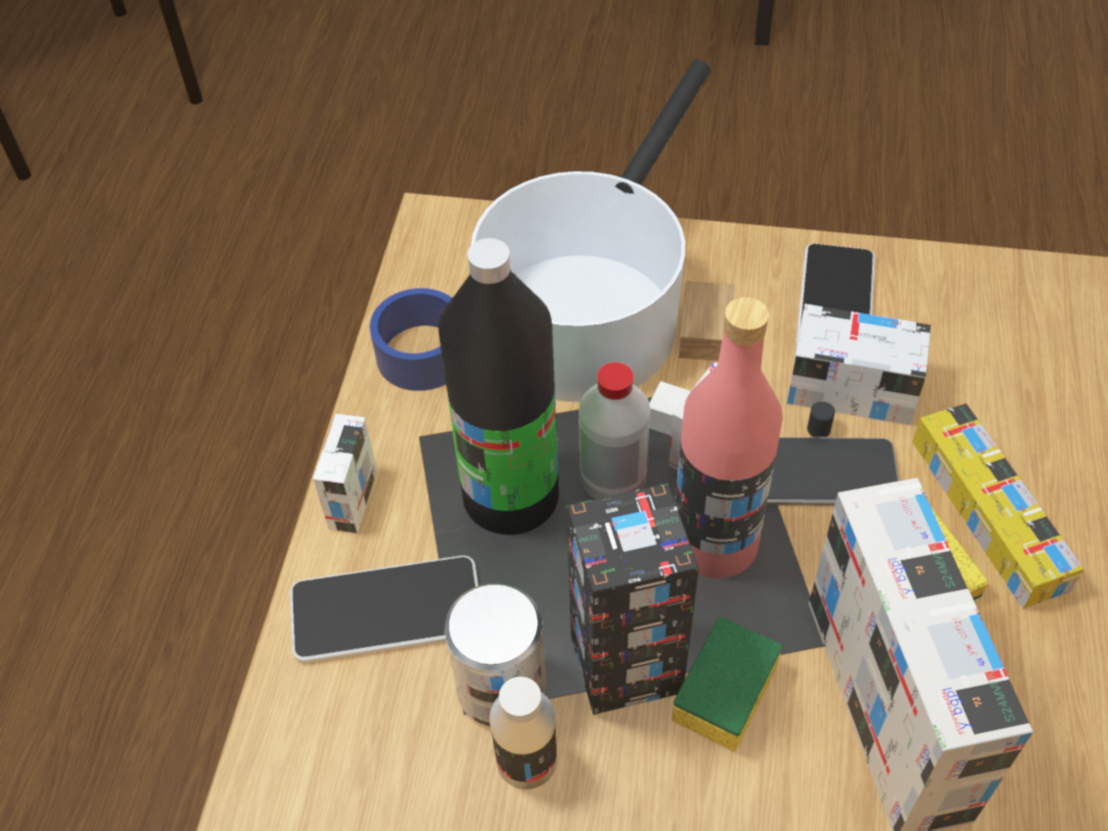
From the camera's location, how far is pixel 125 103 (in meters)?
2.714

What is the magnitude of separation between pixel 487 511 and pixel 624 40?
6.259 ft

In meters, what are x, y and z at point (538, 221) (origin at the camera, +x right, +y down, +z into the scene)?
(-0.015, -0.196, 1.306)

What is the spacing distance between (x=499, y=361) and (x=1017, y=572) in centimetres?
47.7

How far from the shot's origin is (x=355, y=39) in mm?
2827

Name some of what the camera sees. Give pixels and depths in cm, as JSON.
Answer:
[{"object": "bottle", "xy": [613, 434], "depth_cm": 109.0}]

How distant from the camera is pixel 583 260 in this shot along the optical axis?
135.1 cm

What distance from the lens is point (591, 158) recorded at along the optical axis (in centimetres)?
257.6

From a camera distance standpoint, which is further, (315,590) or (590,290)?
(590,290)

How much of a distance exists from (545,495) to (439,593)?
12.4 cm

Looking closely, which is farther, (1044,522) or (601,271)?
(601,271)

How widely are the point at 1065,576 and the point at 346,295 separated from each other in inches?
61.60

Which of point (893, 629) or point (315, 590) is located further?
point (315, 590)

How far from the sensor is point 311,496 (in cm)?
118.6

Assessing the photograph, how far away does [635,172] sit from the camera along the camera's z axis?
1267mm

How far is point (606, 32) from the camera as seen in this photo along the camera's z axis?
281.9 centimetres

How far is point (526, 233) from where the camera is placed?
1.310 metres

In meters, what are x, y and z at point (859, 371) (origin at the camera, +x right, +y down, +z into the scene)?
(0.277, -0.040, 1.175)
